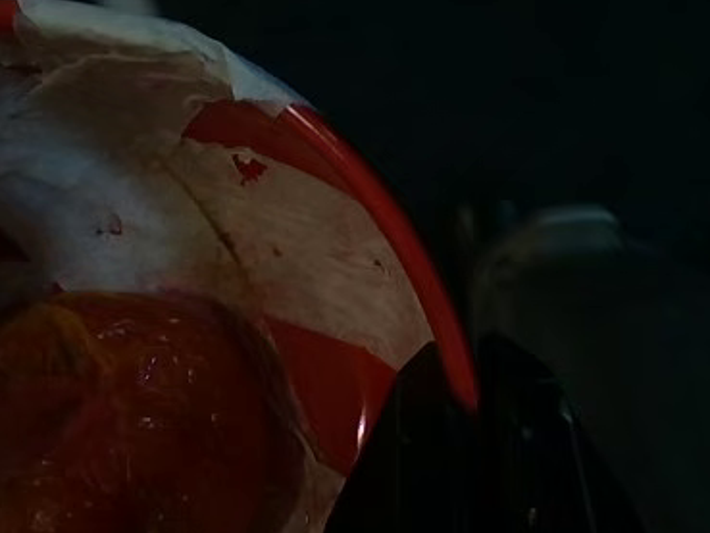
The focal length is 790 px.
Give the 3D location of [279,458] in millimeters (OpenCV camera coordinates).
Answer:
(-13, 35, 141)

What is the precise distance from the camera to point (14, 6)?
3.14 inches

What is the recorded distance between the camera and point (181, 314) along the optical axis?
5.50 inches

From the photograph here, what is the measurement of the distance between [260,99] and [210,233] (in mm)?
62

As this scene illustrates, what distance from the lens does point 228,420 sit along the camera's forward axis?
0.13 metres

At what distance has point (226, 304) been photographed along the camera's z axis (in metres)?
0.15

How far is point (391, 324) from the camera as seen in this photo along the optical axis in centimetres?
12.1

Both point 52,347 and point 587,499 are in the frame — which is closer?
point 587,499

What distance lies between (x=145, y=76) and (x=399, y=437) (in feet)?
0.17

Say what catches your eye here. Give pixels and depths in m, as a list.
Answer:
- red-and-white bowl (126,216): 0.138 m

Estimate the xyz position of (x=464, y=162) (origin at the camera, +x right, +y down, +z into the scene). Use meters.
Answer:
(0.078, -0.073, 0.548)

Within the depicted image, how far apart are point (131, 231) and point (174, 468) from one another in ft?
0.14

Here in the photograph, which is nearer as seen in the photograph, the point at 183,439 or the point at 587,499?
the point at 587,499

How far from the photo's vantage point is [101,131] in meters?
0.12

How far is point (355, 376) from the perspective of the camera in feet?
0.44

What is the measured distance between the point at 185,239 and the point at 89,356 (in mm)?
27

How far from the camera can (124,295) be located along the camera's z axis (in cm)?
14.1
